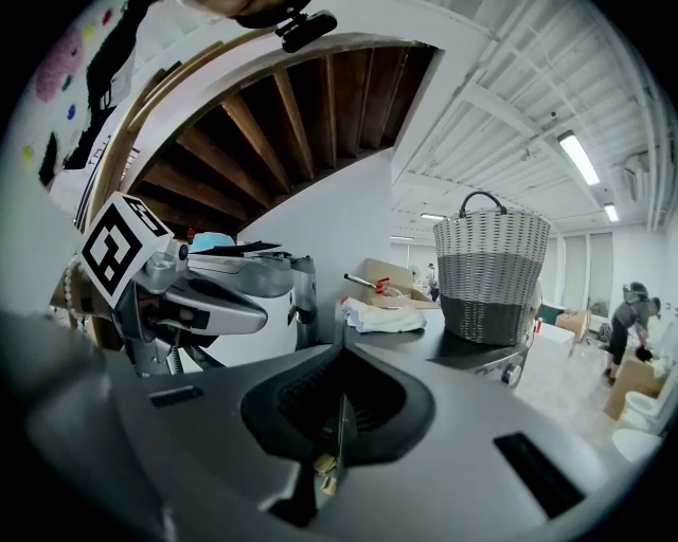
Please tell me whether point column 462, row 163 or point column 409, row 187 is farther from the camera.
point column 409, row 187
what is distance of point column 384, row 287 to the camera
3.7 ft
Judge whether point column 397, row 169 lies more than 4.7 ft away from the camera.
yep
